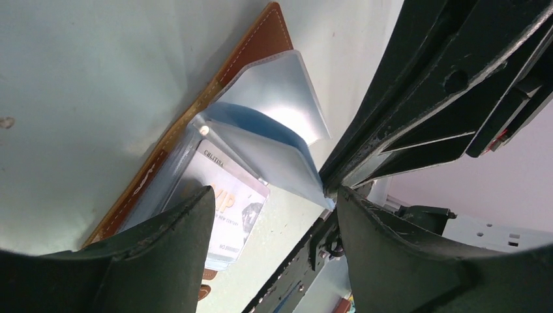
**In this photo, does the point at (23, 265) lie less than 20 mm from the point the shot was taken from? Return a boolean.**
false

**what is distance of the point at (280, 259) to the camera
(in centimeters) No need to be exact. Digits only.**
31

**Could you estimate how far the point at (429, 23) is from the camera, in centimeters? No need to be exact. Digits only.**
11

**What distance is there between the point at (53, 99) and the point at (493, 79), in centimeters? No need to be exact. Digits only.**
17

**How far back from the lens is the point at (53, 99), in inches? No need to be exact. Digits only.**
4

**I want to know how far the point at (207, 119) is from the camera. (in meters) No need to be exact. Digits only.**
0.14

